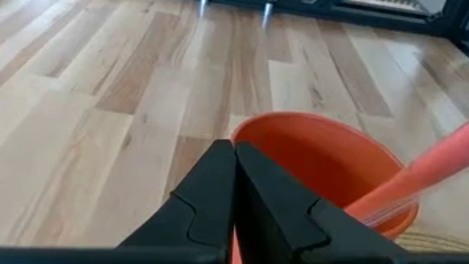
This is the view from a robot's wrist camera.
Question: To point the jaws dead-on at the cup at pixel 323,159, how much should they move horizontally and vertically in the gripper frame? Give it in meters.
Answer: 0.056 m to the right, 0.059 m down.

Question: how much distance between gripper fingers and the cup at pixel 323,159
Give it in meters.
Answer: About 0.135 m.

